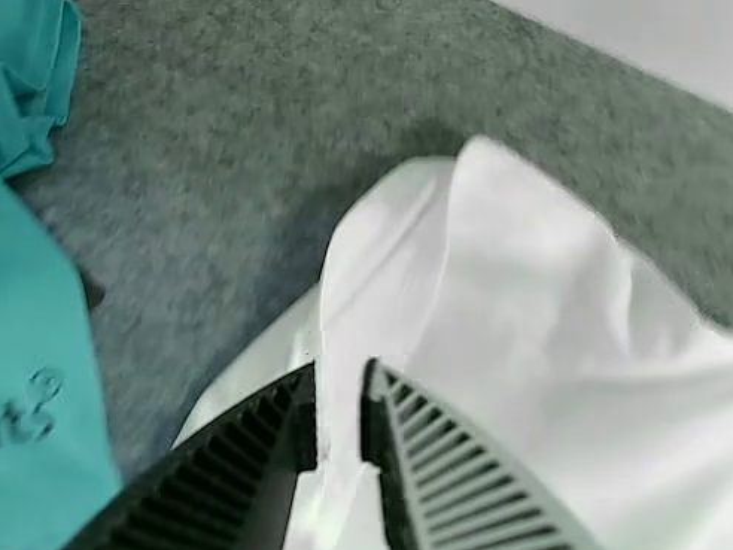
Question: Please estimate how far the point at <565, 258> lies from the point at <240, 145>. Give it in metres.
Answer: I'd say 0.153 metres.

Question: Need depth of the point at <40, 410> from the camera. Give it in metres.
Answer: 0.254 metres.

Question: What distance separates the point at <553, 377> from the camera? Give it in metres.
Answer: About 0.291 metres from the camera.

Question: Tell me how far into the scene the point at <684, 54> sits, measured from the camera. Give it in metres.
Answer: Depth: 0.368 metres.

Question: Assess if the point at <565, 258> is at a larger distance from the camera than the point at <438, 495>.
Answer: Yes

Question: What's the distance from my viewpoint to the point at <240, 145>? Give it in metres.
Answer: Roughly 0.307 metres.

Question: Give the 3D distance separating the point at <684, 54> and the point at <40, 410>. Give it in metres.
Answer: Somewhere around 0.356 metres.

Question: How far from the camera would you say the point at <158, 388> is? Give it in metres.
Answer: The camera is 0.279 metres from the point at <158, 388>.

